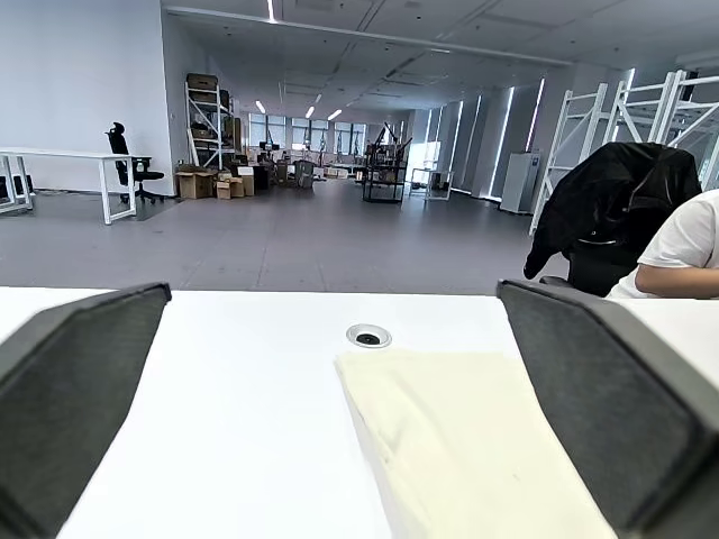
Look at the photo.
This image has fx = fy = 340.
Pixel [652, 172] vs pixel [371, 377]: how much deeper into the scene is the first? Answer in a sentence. The additional distance from the camera to pixel [652, 172], beyond pixel [371, 377], is 34.0 inches.
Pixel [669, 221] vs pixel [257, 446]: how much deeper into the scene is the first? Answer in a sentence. The additional distance from the camera to pixel [669, 221], beyond pixel [257, 446], is 29.7 inches.
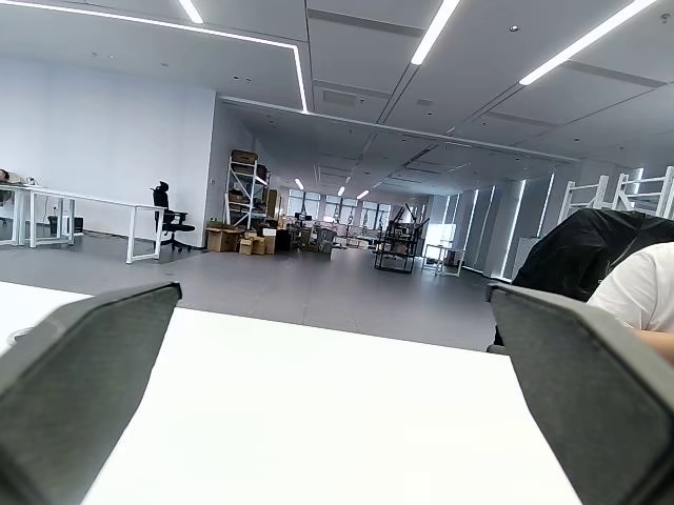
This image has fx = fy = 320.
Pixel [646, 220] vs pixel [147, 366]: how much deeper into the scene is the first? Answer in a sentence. The additional distance from the camera to pixel [646, 220], beyond pixel [147, 366], is 37.5 inches.
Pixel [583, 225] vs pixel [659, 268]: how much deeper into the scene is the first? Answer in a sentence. The additional distance from the camera to pixel [583, 225], beyond pixel [659, 268], is 16.3 inches.
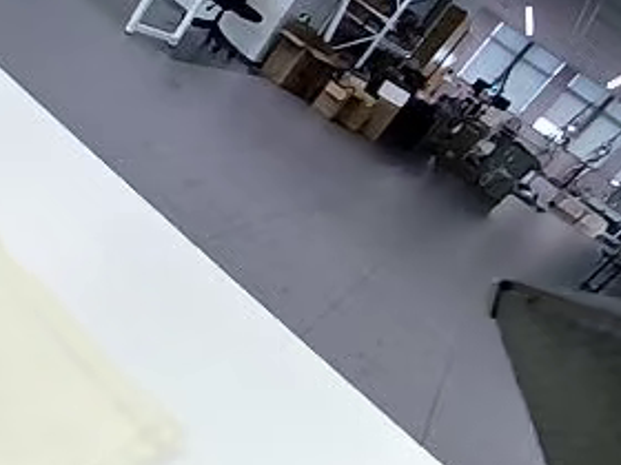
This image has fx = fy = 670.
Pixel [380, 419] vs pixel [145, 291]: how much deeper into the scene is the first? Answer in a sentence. The additional distance from the camera to pixel [380, 419], beyond pixel [145, 291], is 2.5 inches.
